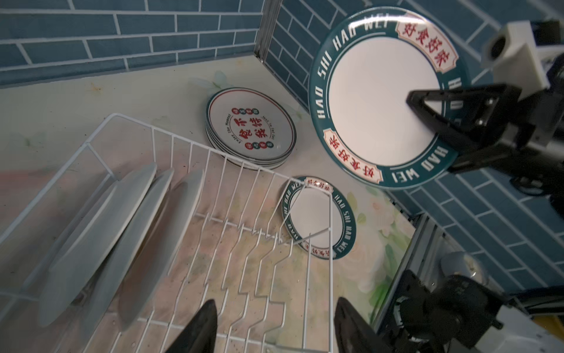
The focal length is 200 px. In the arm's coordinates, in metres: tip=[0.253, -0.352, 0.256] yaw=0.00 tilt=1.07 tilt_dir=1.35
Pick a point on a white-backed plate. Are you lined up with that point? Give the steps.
White-backed plate: pixel (114, 271)
Spot straight below the gripper: (208, 322)
Offset right in the image: about -0.095 m
Offset up in the image: about 0.028 m
Image right, in the arm's axes = (cos(yaw), sin(yaw)) = (cos(0.00), sin(0.00)) = (1.000, 0.000)
Image up, in the arm's axes = (-sin(yaw), cos(yaw)) = (0.000, 1.000)
Move = offset right * image right + offset up * image up = -0.095 * (1.000, 0.000) + 0.028 * (0.000, 1.000) = (-0.095, 0.028) m
Target = tip + move = (0.253, -0.352) + (-0.095, 0.028) = (0.158, -0.324) m
Length of the move = sqrt((-0.095)^2 + 0.028^2) = 0.099 m
Lined up (within 0.02 m)? 0.099 >= 0.02, so no
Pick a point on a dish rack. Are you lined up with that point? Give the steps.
Dish rack: pixel (222, 271)
Spot straight below the gripper: (208, 322)
Offset right in the image: about 0.010 m
Offset up in the image: about 0.066 m
Image right, in the arm's axes = (cos(yaw), sin(yaw)) = (cos(0.00), sin(0.00)) = (1.000, 0.000)
Image up, in the arm's axes = (-sin(yaw), cos(yaw)) = (0.000, 1.000)
Move = offset right * image right + offset up * image up = 0.010 * (1.000, 0.000) + 0.066 * (0.000, 1.000) = (0.010, 0.066) m
Target = tip + move = (0.253, -0.352) + (0.010, 0.066) = (0.263, -0.286) m
Length of the move = sqrt(0.010^2 + 0.066^2) = 0.067 m
Lined up (within 0.02 m)? 0.067 >= 0.02, so no
